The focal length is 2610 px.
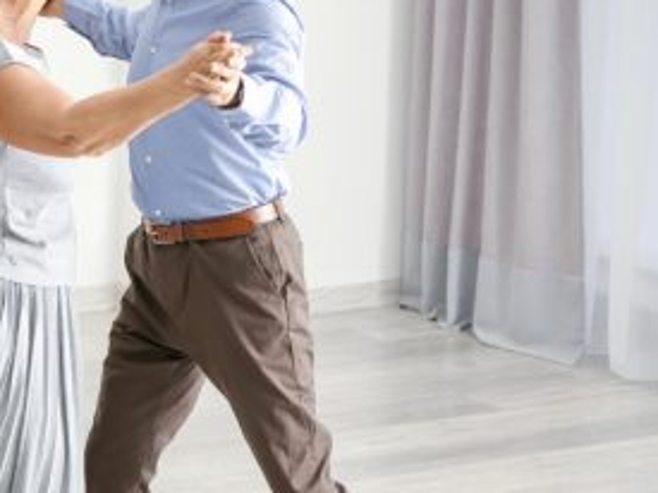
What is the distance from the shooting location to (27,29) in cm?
400

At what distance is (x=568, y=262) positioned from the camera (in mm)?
6968

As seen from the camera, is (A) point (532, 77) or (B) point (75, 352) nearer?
(B) point (75, 352)

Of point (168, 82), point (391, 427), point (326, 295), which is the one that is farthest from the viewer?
point (326, 295)

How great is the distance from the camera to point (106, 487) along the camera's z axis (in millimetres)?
4163

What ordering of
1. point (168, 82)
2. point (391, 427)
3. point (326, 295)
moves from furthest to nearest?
1. point (326, 295)
2. point (391, 427)
3. point (168, 82)

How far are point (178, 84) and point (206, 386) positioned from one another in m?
3.02

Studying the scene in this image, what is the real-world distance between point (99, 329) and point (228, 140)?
127 inches

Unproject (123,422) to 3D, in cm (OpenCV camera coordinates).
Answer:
(-33, 28, 417)

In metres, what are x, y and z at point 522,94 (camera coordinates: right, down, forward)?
(0.51, -0.40, 6.98)

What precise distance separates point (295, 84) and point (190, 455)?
7.11 feet

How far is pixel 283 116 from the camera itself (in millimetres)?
3824

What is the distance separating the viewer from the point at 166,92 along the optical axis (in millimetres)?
3606

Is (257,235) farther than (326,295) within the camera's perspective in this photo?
No

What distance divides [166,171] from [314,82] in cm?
325

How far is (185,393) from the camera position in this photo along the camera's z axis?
4.21m

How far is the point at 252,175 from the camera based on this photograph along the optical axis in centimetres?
402

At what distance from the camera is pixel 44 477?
13.2 feet

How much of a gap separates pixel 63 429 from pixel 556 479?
78.9 inches

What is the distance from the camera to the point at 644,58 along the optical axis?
21.8ft

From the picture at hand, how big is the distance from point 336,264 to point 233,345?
11.2 ft

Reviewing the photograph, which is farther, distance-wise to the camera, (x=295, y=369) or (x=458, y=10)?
(x=458, y=10)

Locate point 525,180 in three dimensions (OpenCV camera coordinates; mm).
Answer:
(521, -175, 6999)
